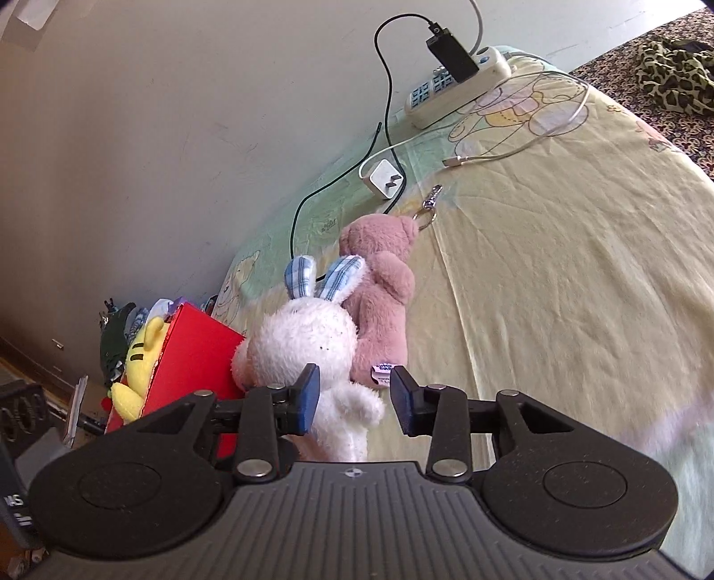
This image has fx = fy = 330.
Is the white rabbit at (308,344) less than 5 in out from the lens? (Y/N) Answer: N
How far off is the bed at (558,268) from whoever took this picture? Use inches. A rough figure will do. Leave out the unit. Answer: 7
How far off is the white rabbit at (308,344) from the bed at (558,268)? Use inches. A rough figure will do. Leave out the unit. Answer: 6
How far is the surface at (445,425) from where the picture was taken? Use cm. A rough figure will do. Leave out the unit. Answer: 7
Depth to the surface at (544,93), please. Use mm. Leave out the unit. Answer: 271
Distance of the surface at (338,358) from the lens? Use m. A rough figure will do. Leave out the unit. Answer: 0.20
